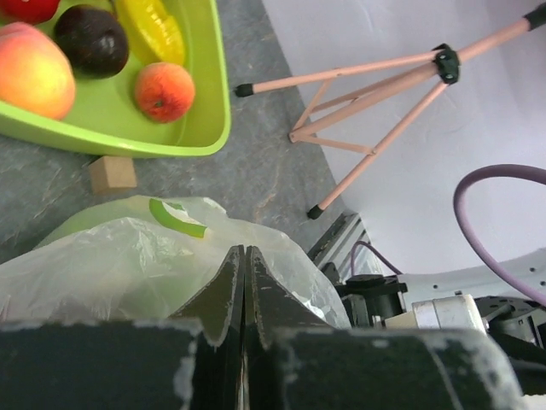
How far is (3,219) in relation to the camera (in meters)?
0.273

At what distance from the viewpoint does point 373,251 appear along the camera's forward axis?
84.6cm

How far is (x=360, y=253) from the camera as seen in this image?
0.800m

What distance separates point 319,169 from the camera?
750mm

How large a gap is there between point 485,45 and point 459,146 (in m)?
0.197

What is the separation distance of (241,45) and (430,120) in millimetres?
376

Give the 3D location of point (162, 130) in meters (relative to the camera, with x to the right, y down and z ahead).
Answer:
(-0.128, -0.086, 0.419)

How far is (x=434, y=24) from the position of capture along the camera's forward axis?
0.651 metres

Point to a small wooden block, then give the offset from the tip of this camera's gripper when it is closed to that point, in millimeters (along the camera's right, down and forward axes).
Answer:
(113,173), offset (-135, -47, 179)

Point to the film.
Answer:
(95,265)

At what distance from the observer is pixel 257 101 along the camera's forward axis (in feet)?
2.031

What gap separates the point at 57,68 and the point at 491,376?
30.7 cm

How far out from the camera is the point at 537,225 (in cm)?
70.5

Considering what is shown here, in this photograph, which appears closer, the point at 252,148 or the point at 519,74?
the point at 252,148

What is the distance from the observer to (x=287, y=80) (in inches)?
22.34

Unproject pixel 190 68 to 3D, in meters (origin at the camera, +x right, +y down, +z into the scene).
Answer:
(-0.099, -0.164, 0.438)

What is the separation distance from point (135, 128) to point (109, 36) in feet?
0.322

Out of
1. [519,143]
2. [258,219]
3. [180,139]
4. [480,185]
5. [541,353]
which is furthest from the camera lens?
[480,185]

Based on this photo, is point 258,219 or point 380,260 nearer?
point 258,219
